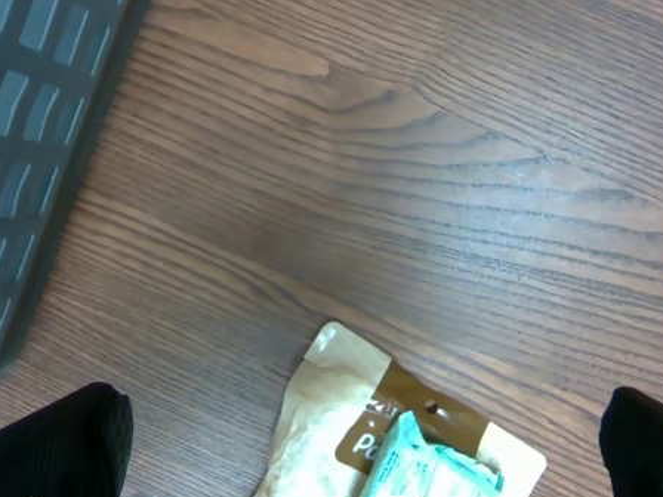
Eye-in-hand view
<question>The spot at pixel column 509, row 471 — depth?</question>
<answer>27.4 centimetres</answer>
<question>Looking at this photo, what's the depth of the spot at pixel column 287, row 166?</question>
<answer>27.4 centimetres</answer>
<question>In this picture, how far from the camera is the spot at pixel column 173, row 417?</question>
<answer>29.4 centimetres</answer>
